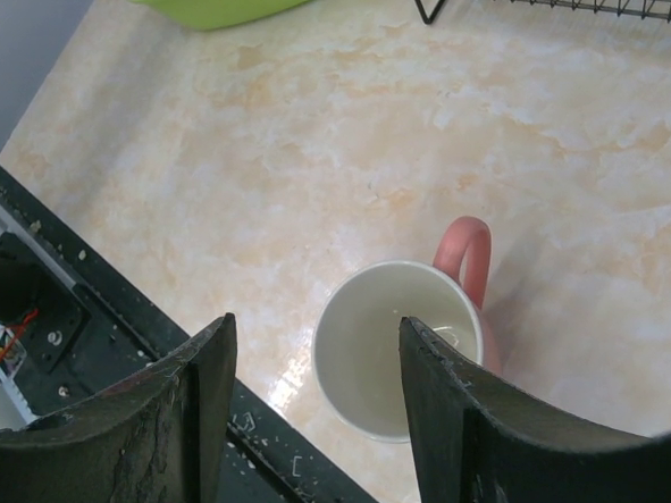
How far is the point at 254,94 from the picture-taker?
45.7 centimetres

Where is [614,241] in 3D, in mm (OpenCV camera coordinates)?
(164, -6, 288)

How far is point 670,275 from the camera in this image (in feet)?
0.887

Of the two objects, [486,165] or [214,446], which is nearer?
[214,446]

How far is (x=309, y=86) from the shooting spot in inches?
16.94

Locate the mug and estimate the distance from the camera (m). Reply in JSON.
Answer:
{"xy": [383, 335], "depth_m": 0.270}

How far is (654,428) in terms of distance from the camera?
25.3 cm

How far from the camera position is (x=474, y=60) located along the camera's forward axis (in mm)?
365

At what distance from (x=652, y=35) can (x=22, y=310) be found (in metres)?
0.573

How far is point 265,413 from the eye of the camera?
35.9 centimetres

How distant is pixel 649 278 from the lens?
0.899 ft

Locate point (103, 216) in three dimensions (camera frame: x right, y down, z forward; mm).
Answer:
(-240, -36, 504)

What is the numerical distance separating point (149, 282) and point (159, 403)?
1.284ft

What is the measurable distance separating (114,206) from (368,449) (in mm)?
357

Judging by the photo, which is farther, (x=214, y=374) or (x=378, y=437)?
(x=378, y=437)

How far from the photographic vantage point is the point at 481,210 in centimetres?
32.9

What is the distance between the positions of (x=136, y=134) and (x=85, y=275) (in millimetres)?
157

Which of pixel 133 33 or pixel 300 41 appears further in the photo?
pixel 133 33
